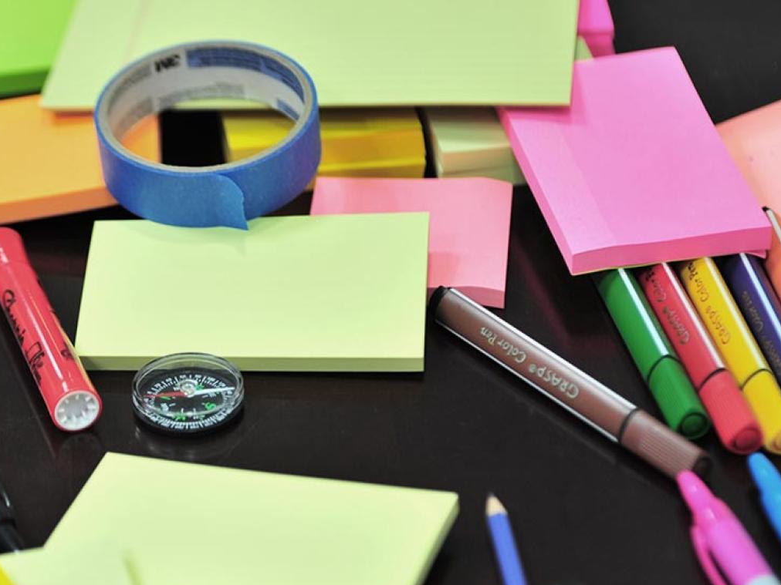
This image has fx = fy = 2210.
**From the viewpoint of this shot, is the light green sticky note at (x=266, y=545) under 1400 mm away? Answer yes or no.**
yes

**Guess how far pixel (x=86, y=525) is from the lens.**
728 mm

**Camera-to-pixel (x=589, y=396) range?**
765 mm

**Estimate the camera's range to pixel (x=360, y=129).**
877 mm

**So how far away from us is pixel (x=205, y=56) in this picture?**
884 mm

